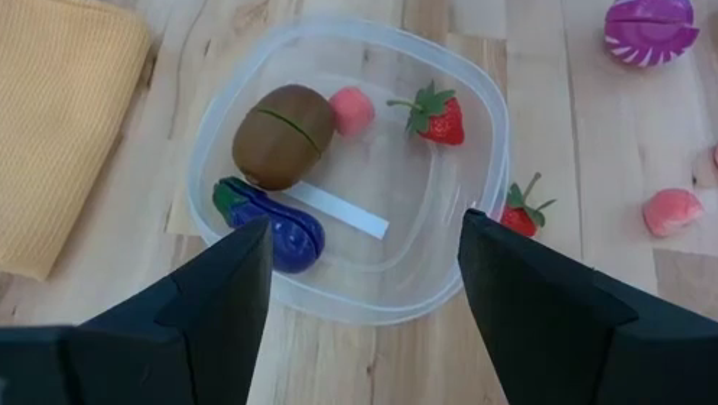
If the aim is to nudge the purple eggplant so it ends up further from the strawberry at (435, 120), should the gripper contact the purple eggplant on its left or right side from the camera's perspective?
Answer:
right
If a card slides sideways across the lens and the strawberry at (435, 120) is still visible after the purple eggplant is hidden, which side did the card come from, left or right?
Answer:
left
With a gradient filter shading the upper part of the frame, which of the strawberry at (435, 120) or the tupperware receives heavier shading?
Answer:
the strawberry
